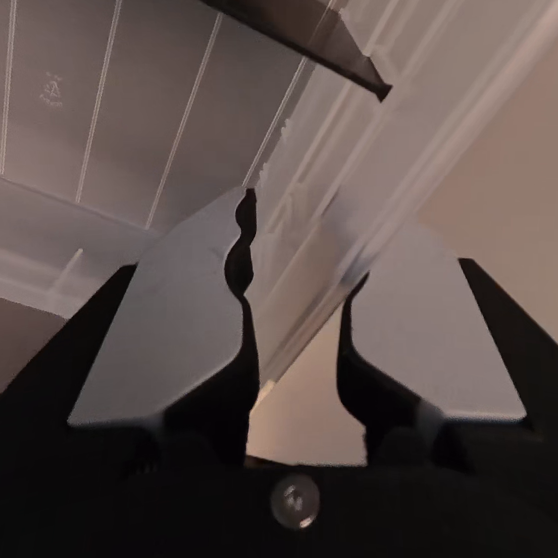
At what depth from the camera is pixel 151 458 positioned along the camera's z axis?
0.071 metres

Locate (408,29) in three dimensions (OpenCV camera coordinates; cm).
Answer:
(3.2, -6.1, 8.9)

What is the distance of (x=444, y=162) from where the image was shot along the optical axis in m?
0.071

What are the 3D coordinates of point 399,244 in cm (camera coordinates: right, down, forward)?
(3.0, -0.9, 9.9)

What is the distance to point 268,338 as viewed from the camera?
0.452 feet

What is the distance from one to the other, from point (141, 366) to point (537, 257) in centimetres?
20.8

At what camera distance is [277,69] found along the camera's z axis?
0.150m

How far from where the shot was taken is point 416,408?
6.8 cm

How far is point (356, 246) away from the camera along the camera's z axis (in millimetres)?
95

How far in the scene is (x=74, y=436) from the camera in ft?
0.222

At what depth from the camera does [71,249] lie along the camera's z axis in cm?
19.6

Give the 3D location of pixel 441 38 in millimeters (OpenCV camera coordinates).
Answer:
(34, -50, 76)

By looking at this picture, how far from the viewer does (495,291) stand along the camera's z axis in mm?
85
